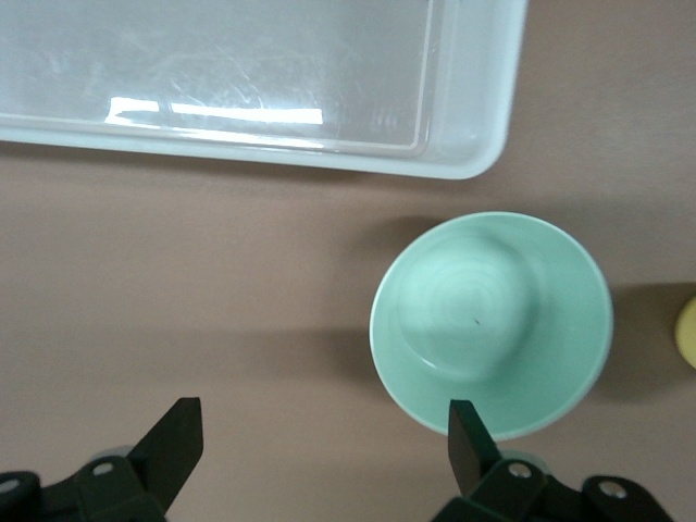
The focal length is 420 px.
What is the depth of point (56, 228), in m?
0.248
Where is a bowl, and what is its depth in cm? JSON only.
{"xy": [494, 314], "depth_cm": 25.6}
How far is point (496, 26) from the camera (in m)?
0.145
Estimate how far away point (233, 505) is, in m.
0.283
